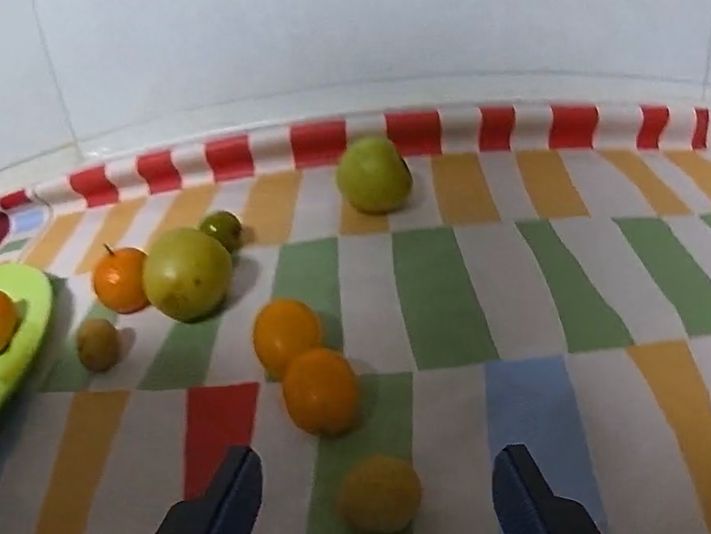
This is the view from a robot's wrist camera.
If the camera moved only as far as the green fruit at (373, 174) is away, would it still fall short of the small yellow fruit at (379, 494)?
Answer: no
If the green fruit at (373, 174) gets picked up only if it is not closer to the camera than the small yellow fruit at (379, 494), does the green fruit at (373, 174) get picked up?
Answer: yes
